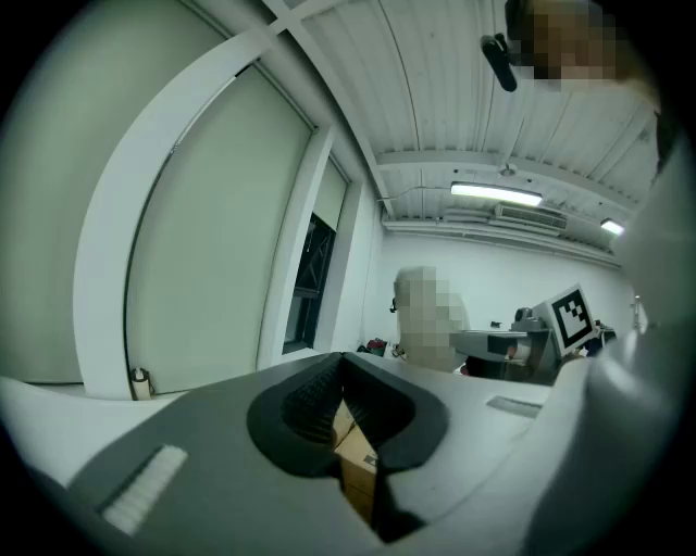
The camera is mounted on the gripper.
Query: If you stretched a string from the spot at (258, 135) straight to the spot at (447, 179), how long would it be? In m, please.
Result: I'd say 2.31 metres.
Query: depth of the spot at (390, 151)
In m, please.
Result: 1.72 metres.
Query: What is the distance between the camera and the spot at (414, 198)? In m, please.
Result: 2.53 metres or so.
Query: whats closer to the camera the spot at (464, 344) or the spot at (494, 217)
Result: The spot at (464, 344) is in front.
